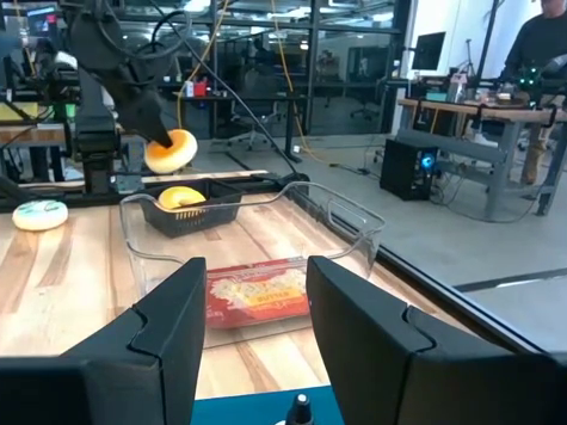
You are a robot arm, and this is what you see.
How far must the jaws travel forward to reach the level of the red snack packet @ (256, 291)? 10.3 inches
